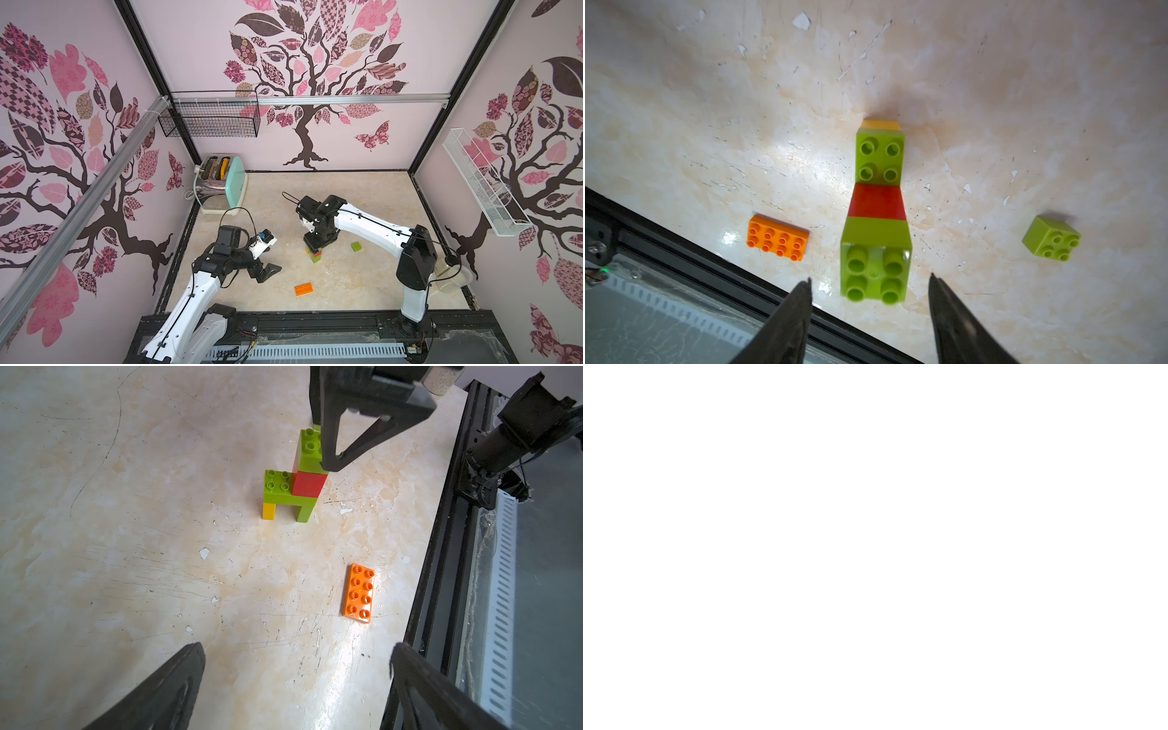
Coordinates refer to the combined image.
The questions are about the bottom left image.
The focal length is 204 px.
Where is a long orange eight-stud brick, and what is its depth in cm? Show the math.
Position in the image: (359, 591)
Edges: (345, 591), (372, 594)
Size in pixels = √((372 − 345)² + (594 − 591)²) = 27 px
Actual size ≈ 3.5 cm
Distance from the camera = focal length × actual size ÷ size in pixels = 204 × 3.5 ÷ 27 = 26.4 cm
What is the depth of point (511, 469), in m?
0.36
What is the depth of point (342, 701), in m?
0.21
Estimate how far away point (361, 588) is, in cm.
25.3
